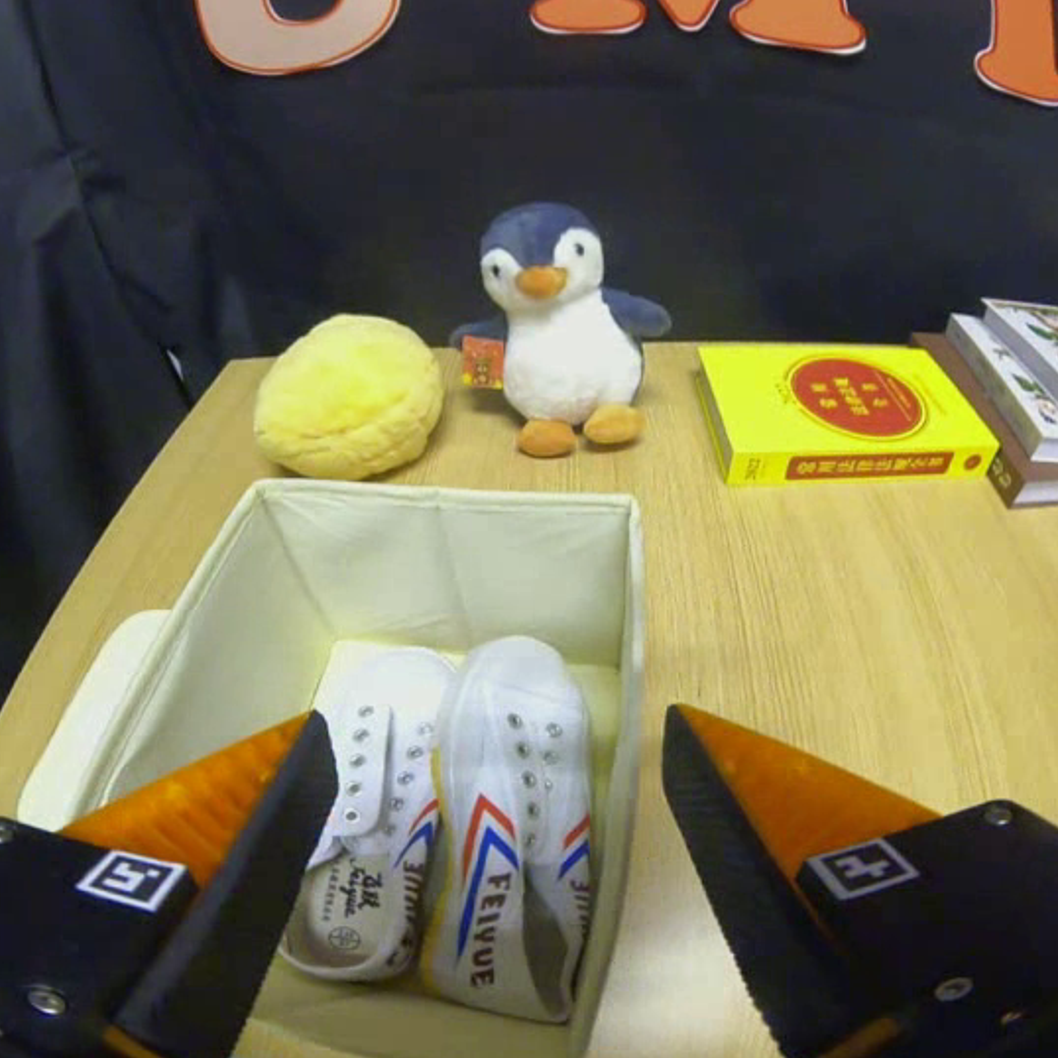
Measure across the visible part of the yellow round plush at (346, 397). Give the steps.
Physical span ≈ 16.2 cm
Opposite edges: (255, 392), (444, 403)
Apparent span = √((444 − 255)² + (403 − 392)²) = 189 px
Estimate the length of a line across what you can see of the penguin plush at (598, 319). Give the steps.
Physical span ≈ 13.9 cm
Opposite edges: (502, 338), (662, 307)
Apparent span = √((662 − 502)² + (338 − 307)²) = 163 px
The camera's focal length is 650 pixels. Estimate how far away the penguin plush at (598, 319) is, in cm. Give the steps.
Depth = focal length × physical span / apparent span = 650 × 13.9 / 163 = 55.4 cm
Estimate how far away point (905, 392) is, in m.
0.531
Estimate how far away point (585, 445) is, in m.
0.578
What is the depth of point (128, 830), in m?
0.082
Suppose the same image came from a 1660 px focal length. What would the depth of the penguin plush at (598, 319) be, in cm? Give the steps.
Depth = focal length × physical span / apparent span = 1660 × 13.9 / 163 = 141.6 cm
